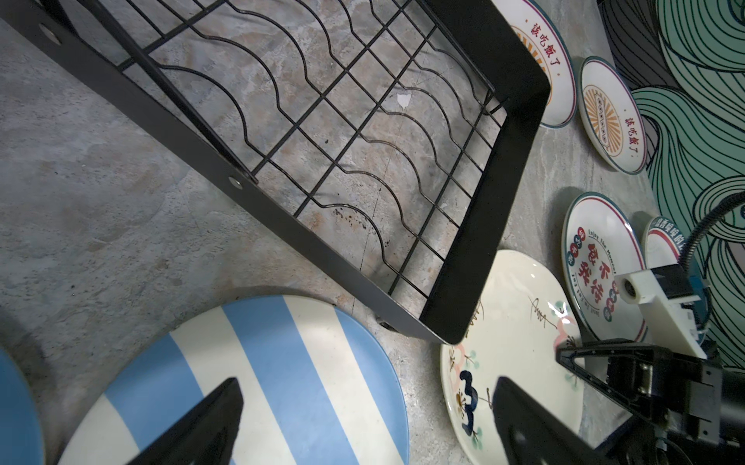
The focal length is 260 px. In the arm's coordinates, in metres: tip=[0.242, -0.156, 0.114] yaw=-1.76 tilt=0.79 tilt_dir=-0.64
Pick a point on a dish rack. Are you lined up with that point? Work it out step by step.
Dish rack: at (355, 115)
Spot straight below the gripper: (305, 347)
Gap right in the image ~ 0.033 m
Gap up in the image ~ 0.180 m
Image right, in the arm's axes = (cos(yaw), sin(yaw)) = (cos(-1.76), sin(-1.76)) = (-0.188, -0.982)
Image up, in the arm's axes = (-sin(yaw), cos(yaw)) = (0.982, -0.188)
Move = gap right * image right + gap up * image up = 0.033 * (-0.188, -0.982) + 0.180 * (0.982, -0.188) = (0.171, -0.066) m
Target = tip + move = (0.242, -0.156) + (0.171, -0.066) = (0.413, -0.222) m
Length of the move = sqrt(0.171**2 + (-0.066)**2) = 0.183 m
Lined up (within 0.02 m)? 0.183 >= 0.02, so no
